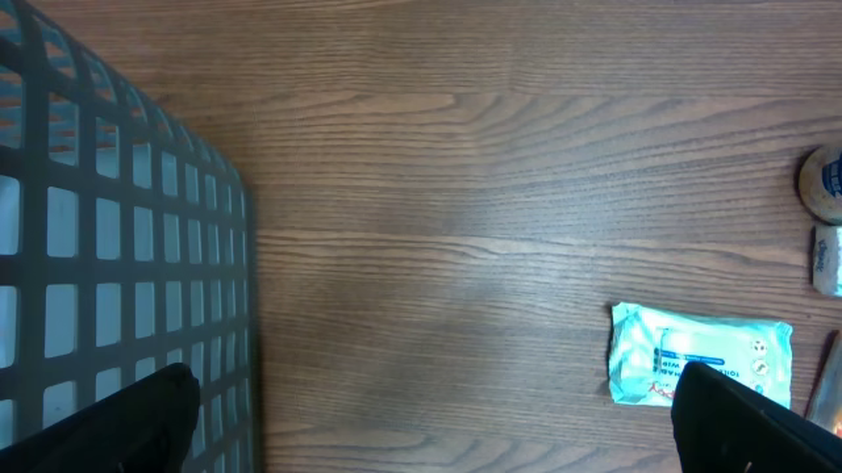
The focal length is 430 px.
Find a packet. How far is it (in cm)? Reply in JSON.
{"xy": [662, 339], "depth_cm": 31.2}
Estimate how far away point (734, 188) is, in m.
0.338
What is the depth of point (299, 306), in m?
0.362
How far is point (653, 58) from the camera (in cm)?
35.2
